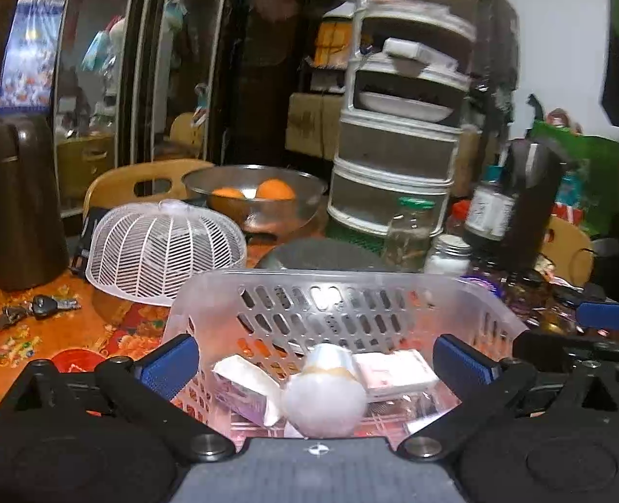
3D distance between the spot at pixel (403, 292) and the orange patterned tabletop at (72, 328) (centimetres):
40.2
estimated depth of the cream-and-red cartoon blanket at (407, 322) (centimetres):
No cream-and-red cartoon blanket in this image.
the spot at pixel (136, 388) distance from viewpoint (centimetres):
8.1
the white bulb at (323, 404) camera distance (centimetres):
26.7
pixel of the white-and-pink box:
(396, 372)
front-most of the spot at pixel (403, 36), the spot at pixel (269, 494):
spot at pixel (269, 494)
